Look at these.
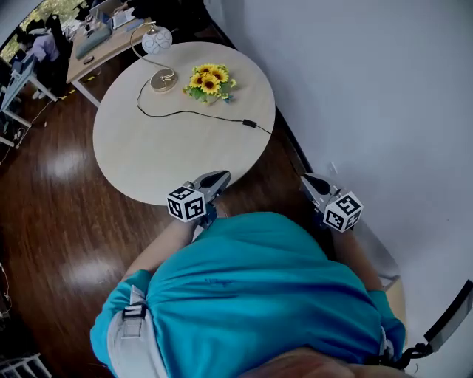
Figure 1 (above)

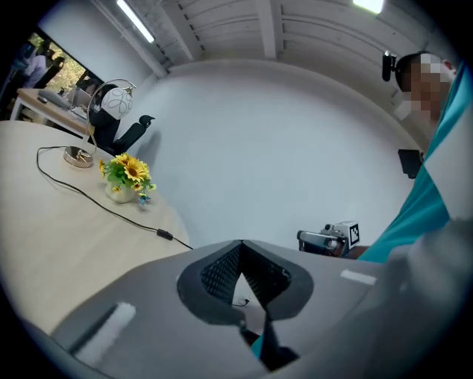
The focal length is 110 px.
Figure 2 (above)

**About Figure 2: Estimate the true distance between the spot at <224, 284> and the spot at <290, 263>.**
5.7 centimetres

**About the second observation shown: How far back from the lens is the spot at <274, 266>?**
6.5 centimetres

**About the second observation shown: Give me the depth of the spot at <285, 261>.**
6.5 centimetres

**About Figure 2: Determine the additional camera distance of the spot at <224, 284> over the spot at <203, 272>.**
2.1 centimetres

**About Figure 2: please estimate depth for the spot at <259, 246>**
9.3 centimetres

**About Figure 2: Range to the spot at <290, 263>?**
6.3 centimetres

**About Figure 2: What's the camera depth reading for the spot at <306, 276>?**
4.9 centimetres

